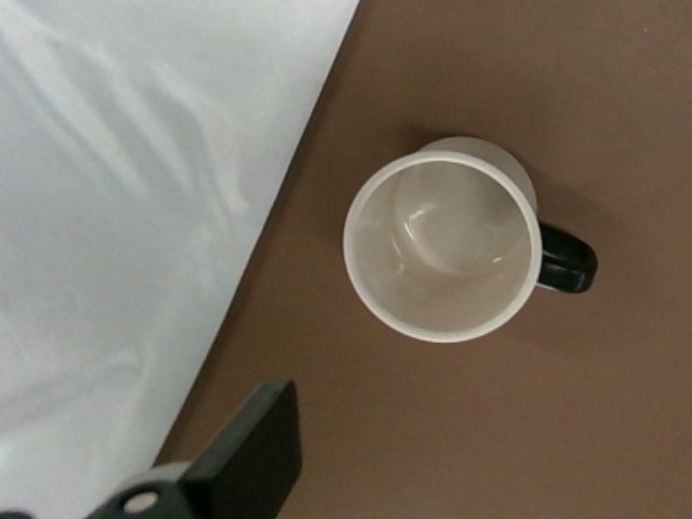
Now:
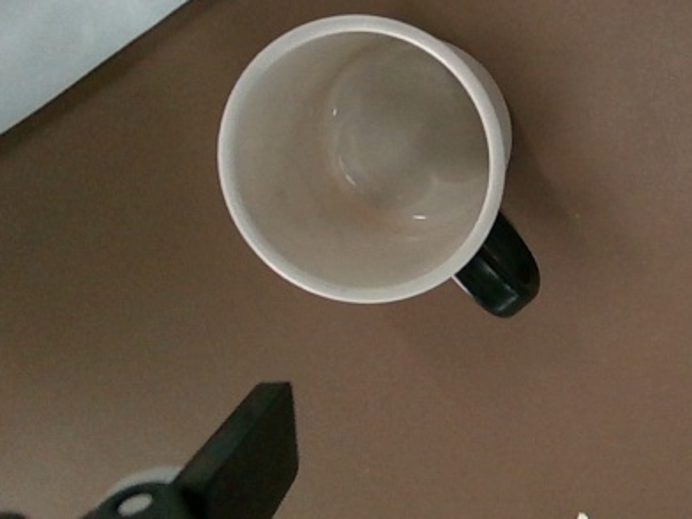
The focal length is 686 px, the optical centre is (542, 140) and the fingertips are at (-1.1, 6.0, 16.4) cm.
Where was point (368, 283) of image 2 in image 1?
[487, 317]
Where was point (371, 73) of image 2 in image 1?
[414, 187]
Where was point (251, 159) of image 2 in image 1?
[375, 281]
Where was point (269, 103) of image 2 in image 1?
[367, 244]
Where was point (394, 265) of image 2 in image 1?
[497, 298]
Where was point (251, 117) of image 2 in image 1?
[363, 258]
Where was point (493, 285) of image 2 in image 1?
[565, 275]
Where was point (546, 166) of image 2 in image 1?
[561, 177]
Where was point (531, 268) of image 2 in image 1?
[587, 250]
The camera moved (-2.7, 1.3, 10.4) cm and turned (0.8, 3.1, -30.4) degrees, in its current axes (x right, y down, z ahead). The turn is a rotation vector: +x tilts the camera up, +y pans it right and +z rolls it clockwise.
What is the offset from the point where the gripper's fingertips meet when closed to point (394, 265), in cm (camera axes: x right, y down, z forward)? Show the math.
In image 1: (497, 298)
Lens distortion: small, but the parallax is too slight for a reliable depth
Depth ≈ 24.7 cm
Right of the camera = (x - centre x) * depth / focal length = (394 - 542) * 24.7 / 686 = -5.3 cm
Down from the camera = (y - centre y) * depth / focal length = (265 - 140) * 24.7 / 686 = 4.5 cm
From the fingertips = (right, down, depth) - fingertips = (-5.3, 4.5, 24.7) - (-1.1, 6.0, 16.4) = (-4.2, -1.5, 8.3) cm
Between the fingers? no
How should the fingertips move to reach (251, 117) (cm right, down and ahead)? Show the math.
In image 1: (363, 258)
Lens distortion: small
Corrected for the turn = (363, 258) rotated by (-0.8, -3.1, 30.4) degrees = (286, 151)
Disparity in x = 286 - 251 = 35 px
Pixels from centre = 286 - 542 = -256 px
Depth = (focal length * move right - pixels from centre * move ahead) / disparity = (686 * (-2.7) - (-256) * 10.4) / 35 = (-1852.2 - (-2662.4)) / 35 = 810.2 / 35 = 23.1 cm
Right of the camera = (x - centre x) * depth / focal length = (251 - 542) * 23.1 / 686 = -9.8 cm
Down from the camera = (y - centre y) * depth / focal length = (117 - 140) * 23.1 / 686 = -0.8 cm
From the fingertips = (right, down, depth) - fingertips = (-9.8, -0.8, 23.1) - (-1.1, 6.0, 16.4) = (-8.7, -6.8, 6.7) cm
Between the fingers? no
